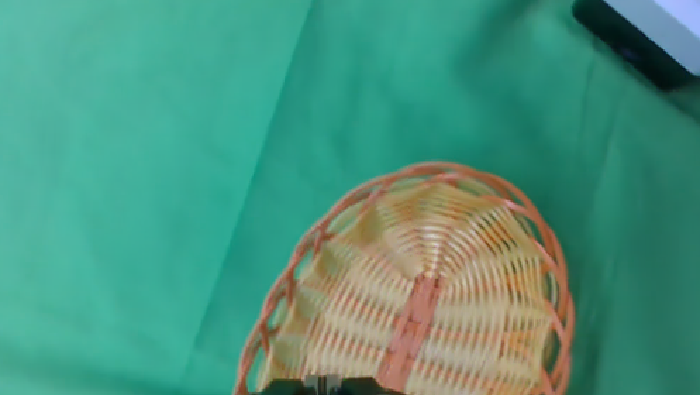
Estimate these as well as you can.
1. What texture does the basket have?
Woven, like wicker
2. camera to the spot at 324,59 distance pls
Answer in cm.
35.4 centimeters
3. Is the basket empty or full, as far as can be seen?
It looks empty
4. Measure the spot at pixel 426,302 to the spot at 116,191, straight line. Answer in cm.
18.2 centimeters
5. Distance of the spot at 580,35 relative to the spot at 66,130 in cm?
28.8 centimeters
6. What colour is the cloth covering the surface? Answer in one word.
Green
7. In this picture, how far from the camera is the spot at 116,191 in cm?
35.5 centimeters
